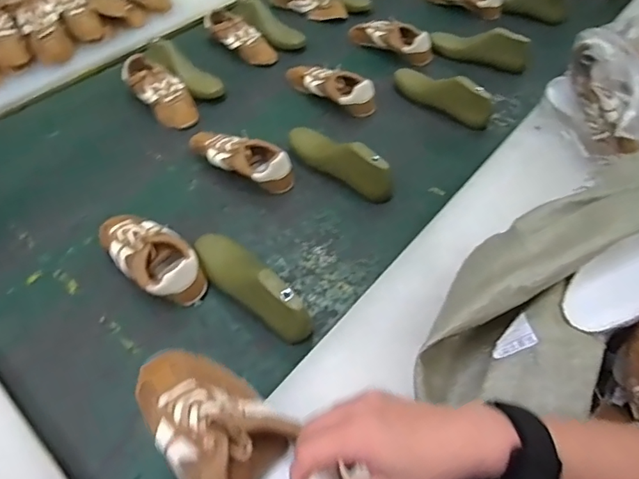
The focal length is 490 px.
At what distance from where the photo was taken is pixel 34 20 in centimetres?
100.8

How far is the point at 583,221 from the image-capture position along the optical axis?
575mm

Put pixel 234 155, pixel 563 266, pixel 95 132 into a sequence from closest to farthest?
pixel 563 266, pixel 234 155, pixel 95 132

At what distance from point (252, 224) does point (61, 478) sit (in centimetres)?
43.7

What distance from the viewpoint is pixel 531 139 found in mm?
905

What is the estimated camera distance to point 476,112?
1003 mm

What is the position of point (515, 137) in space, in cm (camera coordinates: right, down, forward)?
(36.4, -19.3, 90.6)

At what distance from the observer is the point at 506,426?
0.342m

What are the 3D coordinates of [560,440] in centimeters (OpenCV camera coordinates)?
(16.5, 13.7, 35.6)

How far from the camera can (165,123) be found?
3.228 ft

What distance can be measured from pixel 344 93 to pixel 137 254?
0.551 m

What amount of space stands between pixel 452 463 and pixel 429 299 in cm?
40.0

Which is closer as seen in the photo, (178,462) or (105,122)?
(178,462)

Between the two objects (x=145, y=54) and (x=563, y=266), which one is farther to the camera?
(x=145, y=54)

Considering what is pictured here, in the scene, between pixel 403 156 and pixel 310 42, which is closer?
pixel 403 156

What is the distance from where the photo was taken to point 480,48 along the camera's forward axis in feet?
3.713

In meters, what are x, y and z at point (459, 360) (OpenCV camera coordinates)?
(0.169, 0.144, 0.615)

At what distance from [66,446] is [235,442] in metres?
0.365

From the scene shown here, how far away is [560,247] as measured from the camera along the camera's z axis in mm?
565

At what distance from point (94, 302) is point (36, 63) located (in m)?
0.625

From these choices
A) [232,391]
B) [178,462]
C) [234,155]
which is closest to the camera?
[178,462]

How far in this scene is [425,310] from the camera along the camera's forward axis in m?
0.715

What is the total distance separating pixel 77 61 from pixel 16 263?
51.2cm
